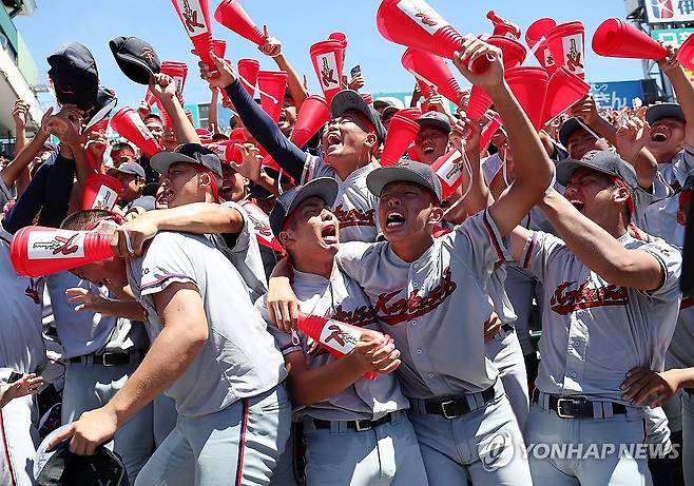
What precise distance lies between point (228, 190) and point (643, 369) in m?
3.41

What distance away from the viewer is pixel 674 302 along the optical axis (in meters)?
3.02

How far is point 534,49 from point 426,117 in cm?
102

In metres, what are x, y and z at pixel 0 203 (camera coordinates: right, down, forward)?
(-2.40, -0.27, 4.58)

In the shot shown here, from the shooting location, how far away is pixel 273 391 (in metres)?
2.79

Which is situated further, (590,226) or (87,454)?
(590,226)

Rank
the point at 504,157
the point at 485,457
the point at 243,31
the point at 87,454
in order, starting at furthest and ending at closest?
the point at 243,31, the point at 504,157, the point at 485,457, the point at 87,454

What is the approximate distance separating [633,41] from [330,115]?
2.17 metres

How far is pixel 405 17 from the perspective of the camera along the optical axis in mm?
2912

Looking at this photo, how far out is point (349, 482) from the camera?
268 cm

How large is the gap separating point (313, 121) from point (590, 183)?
262 centimetres

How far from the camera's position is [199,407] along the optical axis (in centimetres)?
269

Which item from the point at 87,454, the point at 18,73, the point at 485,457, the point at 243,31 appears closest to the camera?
the point at 87,454

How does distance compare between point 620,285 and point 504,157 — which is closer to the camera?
point 620,285

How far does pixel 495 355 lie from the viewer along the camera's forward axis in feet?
11.7

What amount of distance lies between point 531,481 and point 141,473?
165 cm

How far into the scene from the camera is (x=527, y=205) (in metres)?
2.78

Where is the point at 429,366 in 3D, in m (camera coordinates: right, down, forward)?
(0.36, 0.53, 2.85)

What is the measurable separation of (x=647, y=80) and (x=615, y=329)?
76.5ft

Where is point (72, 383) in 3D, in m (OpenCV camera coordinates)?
(-1.79, 0.92, 4.32)

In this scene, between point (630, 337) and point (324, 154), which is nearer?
point (630, 337)

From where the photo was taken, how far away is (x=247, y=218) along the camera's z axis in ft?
10.4

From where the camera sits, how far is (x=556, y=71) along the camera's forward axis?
4.06 metres
